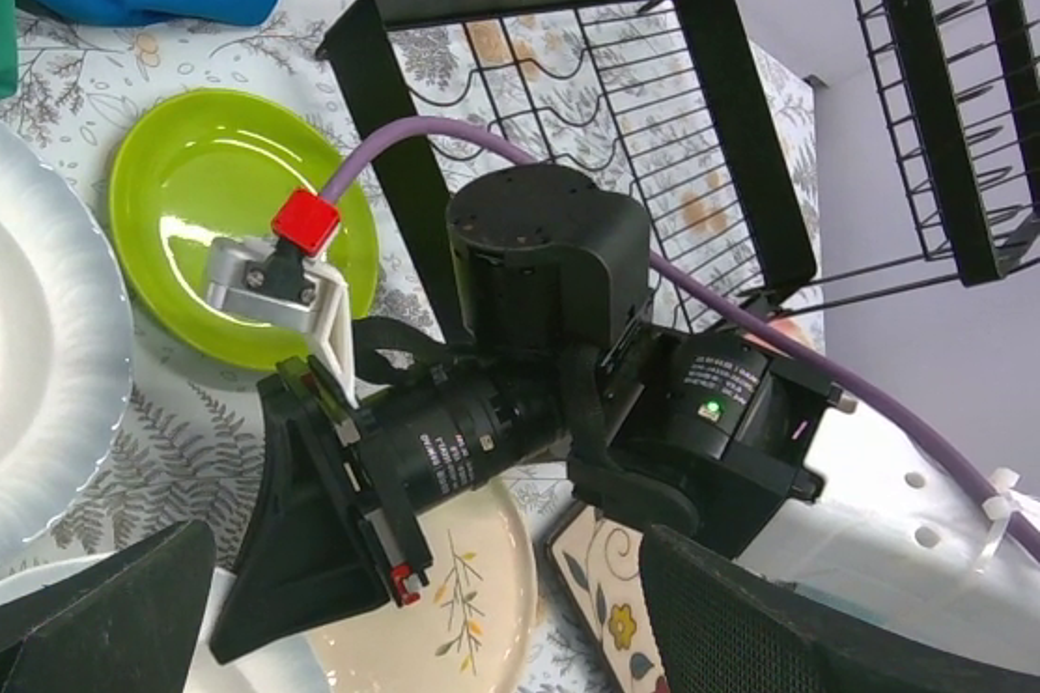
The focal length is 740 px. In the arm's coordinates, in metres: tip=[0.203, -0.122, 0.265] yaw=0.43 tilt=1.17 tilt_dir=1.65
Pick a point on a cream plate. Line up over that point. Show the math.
Cream plate: pixel (424, 675)
Going straight down, the gripper lands at: (102, 558)
Gap right in the picture: about 0.187 m
Gap up in the picture: about -0.065 m
Picture right, in the arm's axes = (cos(yaw), sin(yaw)) = (cos(0.43), sin(0.43)) = (0.909, 0.417)
Picture up, in the arm's axes = (-sin(yaw), cos(yaw)) = (-0.417, 0.909)
Move = gap right * picture right + gap up * picture up = 0.187 * (0.909, 0.417) + (-0.065) * (-0.417, 0.909) = (0.197, 0.019) m
Goal = tip + move = (0.203, -0.122) + (0.197, 0.019) = (0.400, -0.103) m
Length of the move = sqrt(0.197^2 + 0.019^2) = 0.198 m
Lined up before moving (within 0.02 m)? 0.198 >= 0.02, so no
